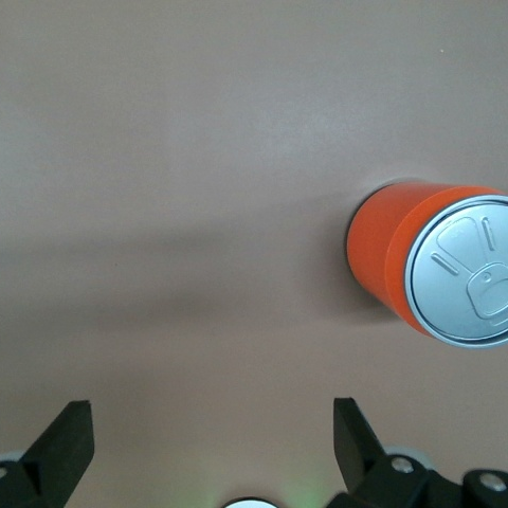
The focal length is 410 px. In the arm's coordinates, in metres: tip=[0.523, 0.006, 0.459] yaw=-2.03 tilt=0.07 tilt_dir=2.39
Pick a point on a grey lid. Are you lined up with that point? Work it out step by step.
Grey lid: at (484, 270)
Going straight down, the gripper lands at: (236, 238)
Offset right in the image ≈ 0.263 m
Offset up in the image ≈ -0.007 m
Image right, in the arm's axes = (cos(yaw), sin(yaw)) = (cos(-2.03), sin(-2.03)) = (-0.443, -0.896)
Image up, in the arm's axes = (-sin(yaw), cos(yaw)) = (0.896, -0.443)
Move = offset right · image right + offset up · image up = 0.263 · (-0.443, -0.896) + (-0.007) · (0.896, -0.443) = (-0.123, -0.233) m
Goal = tip + move = (0.523, 0.006) + (-0.123, -0.233) = (0.400, -0.227) m
Distance to move = √((-0.123)² + (-0.233)²) = 0.263 m
Lined up (within 0.02 m)? 0.263 ≥ 0.02, so no
